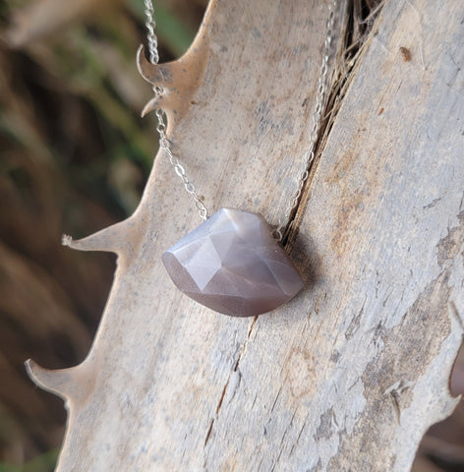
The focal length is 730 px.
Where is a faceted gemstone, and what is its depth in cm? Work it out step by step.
Pixel: (233, 265)
Opposite edges: (170, 248), (303, 284)
Size in pixels = √((303 - 170)² + (284 - 248)²) = 138 px
Real size ≈ 2.0 cm
Depth = focal length × real size / size in pixels = 730 × 2.0 / 138 = 10.6 cm
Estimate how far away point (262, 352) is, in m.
0.108
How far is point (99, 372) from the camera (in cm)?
11.6
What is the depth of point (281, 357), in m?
0.106
